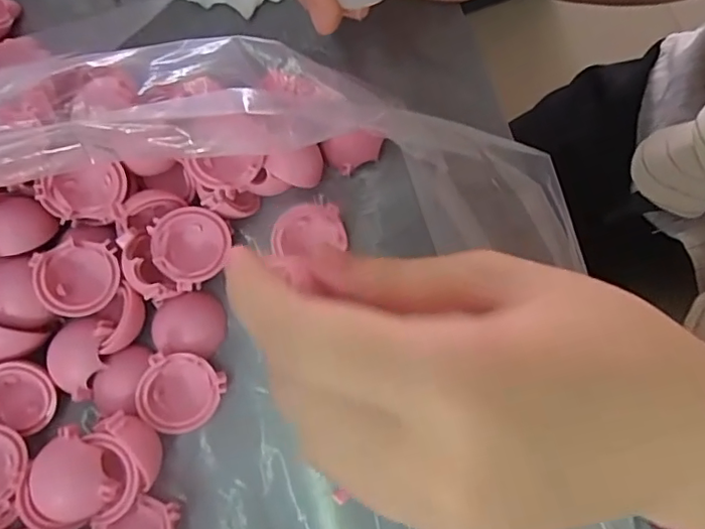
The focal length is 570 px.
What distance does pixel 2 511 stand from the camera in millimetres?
205

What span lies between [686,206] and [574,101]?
18.9 cm

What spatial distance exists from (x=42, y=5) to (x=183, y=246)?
0.520 ft

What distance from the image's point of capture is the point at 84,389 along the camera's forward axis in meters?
0.216

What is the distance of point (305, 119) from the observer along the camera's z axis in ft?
0.646

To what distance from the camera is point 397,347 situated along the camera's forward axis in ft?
0.413

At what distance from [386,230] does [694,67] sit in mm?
272

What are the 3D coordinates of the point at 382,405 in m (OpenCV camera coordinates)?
(0.006, 0.030, 0.128)

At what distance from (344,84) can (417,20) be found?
0.067 metres

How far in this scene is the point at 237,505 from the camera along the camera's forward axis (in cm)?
21.5

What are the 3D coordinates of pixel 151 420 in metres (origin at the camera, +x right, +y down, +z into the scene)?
(-0.074, 0.057, 0.213)

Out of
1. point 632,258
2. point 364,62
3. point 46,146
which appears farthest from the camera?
point 632,258

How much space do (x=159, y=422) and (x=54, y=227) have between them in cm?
8.8

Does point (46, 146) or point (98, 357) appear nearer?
point (46, 146)

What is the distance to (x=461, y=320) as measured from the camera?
0.134 meters

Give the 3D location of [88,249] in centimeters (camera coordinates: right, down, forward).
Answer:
(-10.4, -0.6, 22.1)

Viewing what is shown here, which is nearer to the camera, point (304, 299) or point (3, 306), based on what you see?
point (304, 299)

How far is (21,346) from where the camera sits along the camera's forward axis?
217 millimetres

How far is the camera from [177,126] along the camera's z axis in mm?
182

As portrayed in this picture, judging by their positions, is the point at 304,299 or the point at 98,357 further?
the point at 98,357

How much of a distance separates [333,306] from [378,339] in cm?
1.4

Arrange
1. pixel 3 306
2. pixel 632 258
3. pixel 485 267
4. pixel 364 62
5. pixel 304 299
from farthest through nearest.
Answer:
pixel 632 258 > pixel 364 62 > pixel 3 306 > pixel 485 267 > pixel 304 299

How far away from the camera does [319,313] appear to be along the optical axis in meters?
0.133
